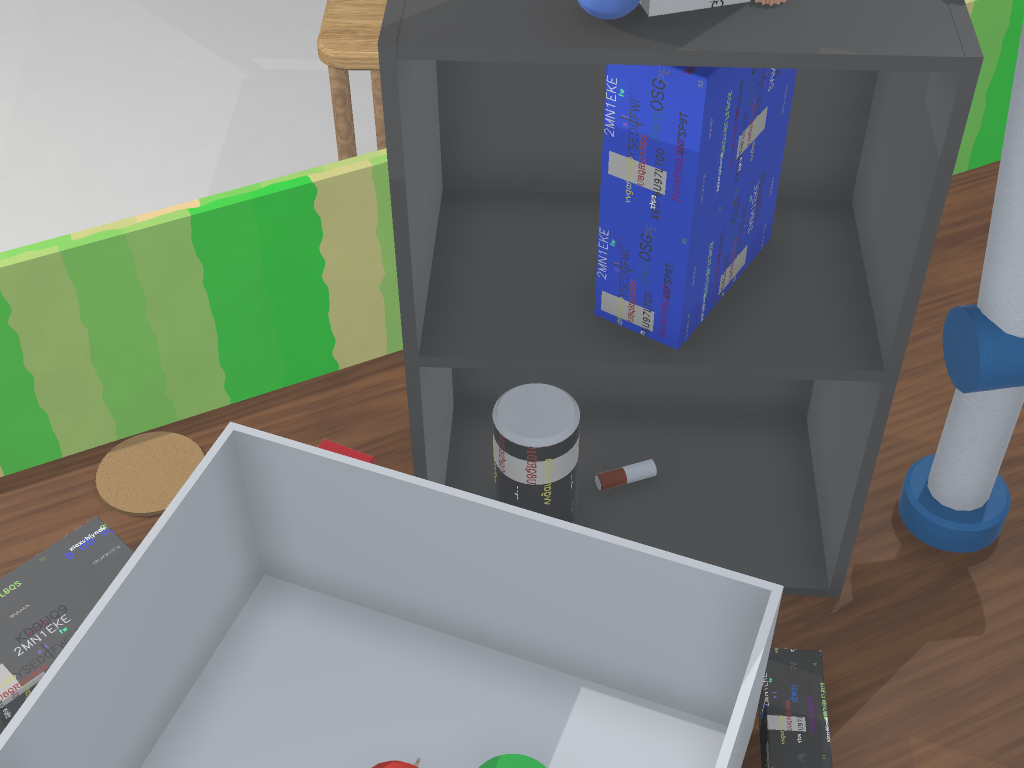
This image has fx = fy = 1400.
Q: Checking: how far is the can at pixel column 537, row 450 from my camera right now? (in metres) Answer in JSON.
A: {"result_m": 1.034}
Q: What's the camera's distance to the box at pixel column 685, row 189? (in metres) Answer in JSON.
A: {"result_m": 0.842}
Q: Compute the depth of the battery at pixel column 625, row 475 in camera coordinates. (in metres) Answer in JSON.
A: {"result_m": 1.151}
